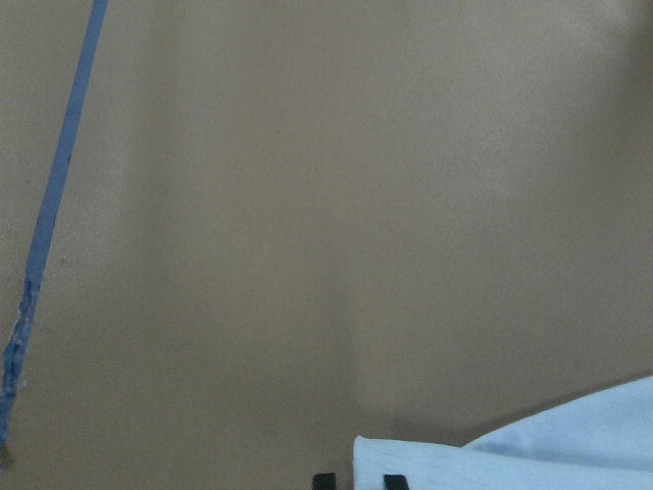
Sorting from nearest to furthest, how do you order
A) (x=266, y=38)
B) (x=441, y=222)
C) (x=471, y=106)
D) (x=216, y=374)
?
(x=216, y=374) < (x=441, y=222) < (x=471, y=106) < (x=266, y=38)

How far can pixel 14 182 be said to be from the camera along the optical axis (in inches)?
10.24

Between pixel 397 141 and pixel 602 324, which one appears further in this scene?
pixel 397 141

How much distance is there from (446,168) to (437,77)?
0.064 m

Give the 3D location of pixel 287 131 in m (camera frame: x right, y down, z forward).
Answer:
(-0.023, -0.066, 0.269)

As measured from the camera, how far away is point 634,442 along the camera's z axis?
200 millimetres

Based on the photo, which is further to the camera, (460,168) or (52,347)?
(460,168)

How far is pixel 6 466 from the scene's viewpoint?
0.668ft

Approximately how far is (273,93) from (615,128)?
0.195 m

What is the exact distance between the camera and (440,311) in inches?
8.89

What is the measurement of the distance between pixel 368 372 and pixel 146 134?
7.10 inches

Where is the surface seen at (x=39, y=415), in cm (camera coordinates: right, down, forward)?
(-12.9, 7.5, 21.2)

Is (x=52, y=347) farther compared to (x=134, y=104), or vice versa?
(x=134, y=104)

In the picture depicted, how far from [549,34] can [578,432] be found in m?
0.232

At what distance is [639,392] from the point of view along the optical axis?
8.17 inches

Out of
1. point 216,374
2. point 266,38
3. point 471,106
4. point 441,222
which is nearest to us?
point 216,374

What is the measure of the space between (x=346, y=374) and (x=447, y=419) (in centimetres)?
4.8

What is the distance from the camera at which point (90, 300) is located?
232 mm

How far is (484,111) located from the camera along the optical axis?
27.1cm

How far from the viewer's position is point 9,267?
24.0cm

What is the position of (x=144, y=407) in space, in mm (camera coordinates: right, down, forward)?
(-82, 72, 212)

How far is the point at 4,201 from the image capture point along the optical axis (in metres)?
0.255

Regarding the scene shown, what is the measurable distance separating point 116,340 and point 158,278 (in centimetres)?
3.5
